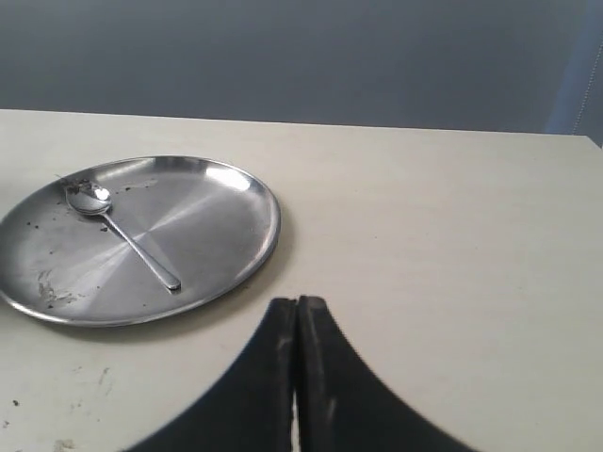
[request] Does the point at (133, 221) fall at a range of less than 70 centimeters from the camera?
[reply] Yes.
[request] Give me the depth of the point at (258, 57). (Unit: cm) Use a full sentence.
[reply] The estimated depth of the point at (258, 57) from the camera is 90.8 centimeters.
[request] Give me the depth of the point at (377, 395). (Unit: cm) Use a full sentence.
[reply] The depth of the point at (377, 395) is 7.4 centimeters.
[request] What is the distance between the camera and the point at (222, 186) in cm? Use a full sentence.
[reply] The photo places the point at (222, 186) at a depth of 51.4 centimeters.
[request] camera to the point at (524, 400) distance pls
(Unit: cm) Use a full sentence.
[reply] Relative to the camera, the point at (524, 400) sits at a depth of 30.7 centimeters.
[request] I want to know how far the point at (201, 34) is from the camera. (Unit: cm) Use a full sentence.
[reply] From the lens, the point at (201, 34) is about 88.7 centimeters away.
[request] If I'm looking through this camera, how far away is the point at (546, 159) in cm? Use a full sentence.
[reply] The z-distance from the camera to the point at (546, 159) is 59.8 centimeters.
